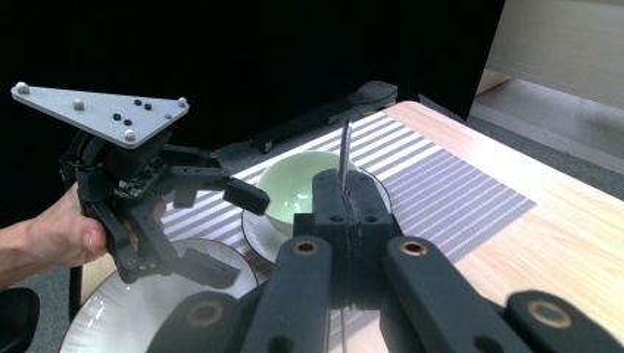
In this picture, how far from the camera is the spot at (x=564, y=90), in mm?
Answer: About 1361 mm.
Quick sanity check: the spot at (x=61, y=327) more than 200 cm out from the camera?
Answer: Nope.
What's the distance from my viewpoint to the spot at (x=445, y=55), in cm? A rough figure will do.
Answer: About 139 cm.
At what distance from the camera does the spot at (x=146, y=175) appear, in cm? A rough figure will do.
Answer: About 24 cm.
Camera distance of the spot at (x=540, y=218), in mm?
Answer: About 378 mm.
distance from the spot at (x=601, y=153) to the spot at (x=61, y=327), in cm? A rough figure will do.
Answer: About 221 cm.
